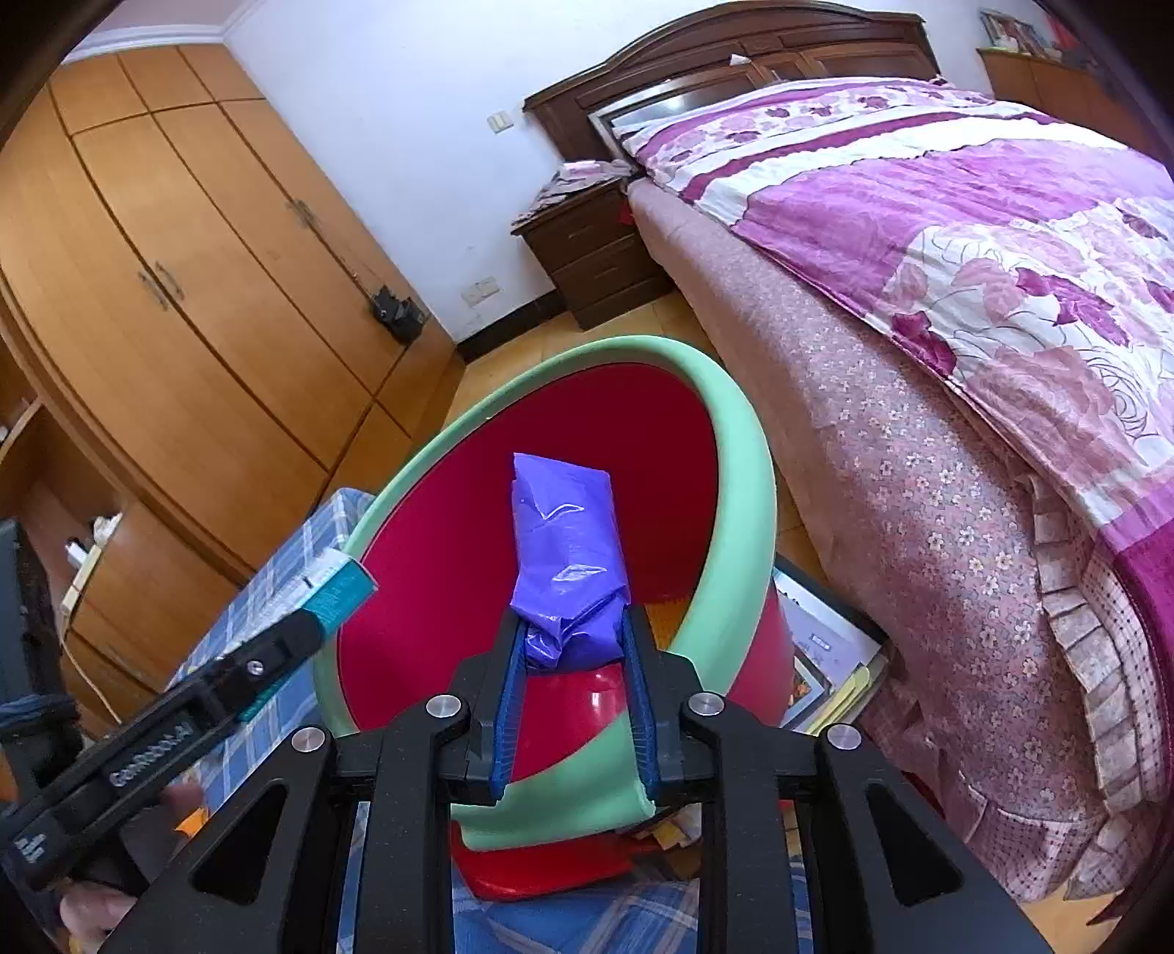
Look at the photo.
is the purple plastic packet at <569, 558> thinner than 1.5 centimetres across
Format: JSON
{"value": false}
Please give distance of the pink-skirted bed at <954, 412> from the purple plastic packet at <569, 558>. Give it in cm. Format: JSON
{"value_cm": 28.9}
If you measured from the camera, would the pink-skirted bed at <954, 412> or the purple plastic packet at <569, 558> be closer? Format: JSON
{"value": "purple plastic packet"}
